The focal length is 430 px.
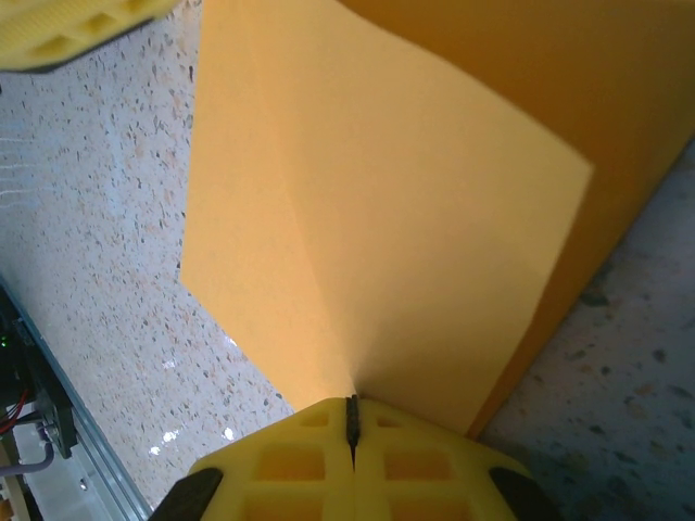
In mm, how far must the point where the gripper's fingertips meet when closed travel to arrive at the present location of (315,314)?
25

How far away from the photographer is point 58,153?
197 mm

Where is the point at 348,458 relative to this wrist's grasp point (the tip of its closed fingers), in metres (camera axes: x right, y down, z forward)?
(-0.002, -0.005, -0.027)

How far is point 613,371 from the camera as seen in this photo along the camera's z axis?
0.057 m

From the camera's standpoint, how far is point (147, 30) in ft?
0.384

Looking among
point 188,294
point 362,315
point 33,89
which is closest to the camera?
point 362,315

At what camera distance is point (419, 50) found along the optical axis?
2.50 inches

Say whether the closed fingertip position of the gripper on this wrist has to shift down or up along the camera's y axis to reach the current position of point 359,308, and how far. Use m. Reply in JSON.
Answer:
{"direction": "up", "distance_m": 0.026}

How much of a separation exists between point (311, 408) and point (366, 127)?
0.055 m

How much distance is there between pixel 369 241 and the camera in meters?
0.080

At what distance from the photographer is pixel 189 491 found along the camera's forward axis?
0.189ft

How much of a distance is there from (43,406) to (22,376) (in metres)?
0.032

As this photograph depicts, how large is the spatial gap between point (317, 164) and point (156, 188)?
7.7cm

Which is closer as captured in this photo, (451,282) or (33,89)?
(451,282)

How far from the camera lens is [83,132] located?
0.169m

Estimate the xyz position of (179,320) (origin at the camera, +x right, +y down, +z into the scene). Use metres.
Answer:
(-0.059, 0.020, 0.149)

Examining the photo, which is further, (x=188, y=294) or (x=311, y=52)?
(x=188, y=294)

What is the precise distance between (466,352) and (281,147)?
5.5 centimetres

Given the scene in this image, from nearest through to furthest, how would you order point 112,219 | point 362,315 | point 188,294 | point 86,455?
1. point 362,315
2. point 188,294
3. point 112,219
4. point 86,455

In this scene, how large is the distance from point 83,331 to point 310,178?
22.6 centimetres

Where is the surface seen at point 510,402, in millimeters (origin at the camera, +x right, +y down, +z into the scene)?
(26, 22, 69)

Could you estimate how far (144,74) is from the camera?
124 millimetres

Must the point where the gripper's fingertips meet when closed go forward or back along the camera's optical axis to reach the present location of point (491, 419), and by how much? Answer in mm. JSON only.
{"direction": "back", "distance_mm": 21}

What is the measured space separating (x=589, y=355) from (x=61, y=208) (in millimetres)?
243

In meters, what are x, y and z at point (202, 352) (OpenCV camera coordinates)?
(-0.049, 0.029, 0.142)

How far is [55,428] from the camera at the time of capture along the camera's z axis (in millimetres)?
335
